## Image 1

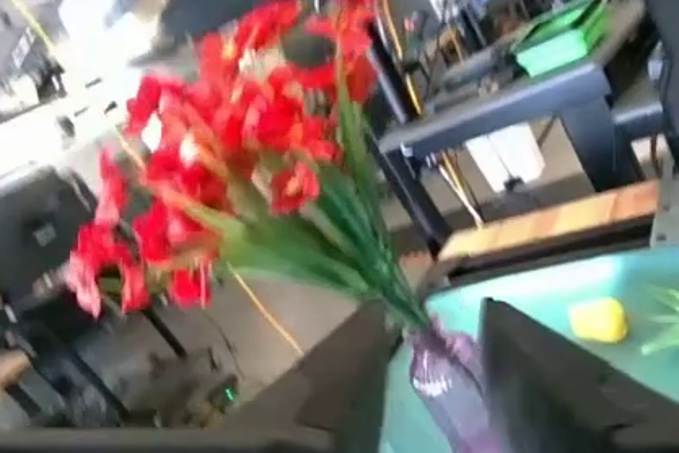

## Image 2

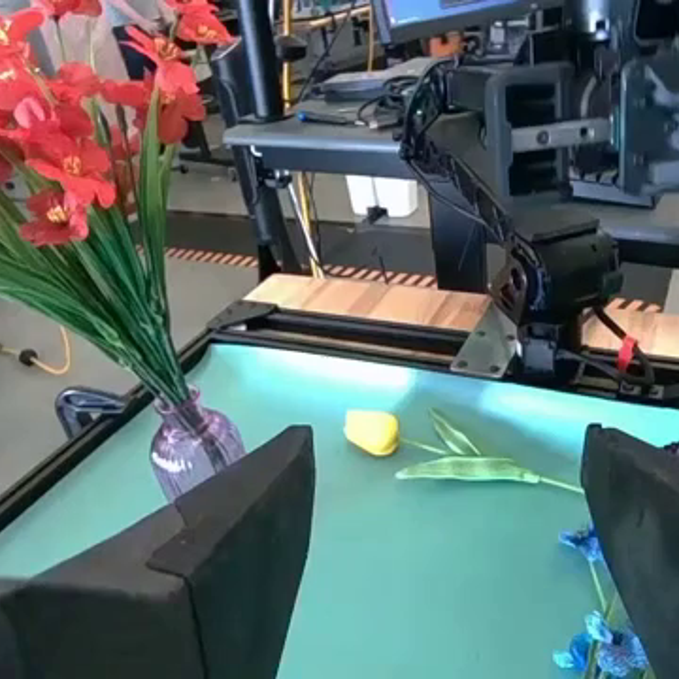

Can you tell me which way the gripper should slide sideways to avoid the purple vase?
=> right
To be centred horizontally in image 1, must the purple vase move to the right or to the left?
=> left
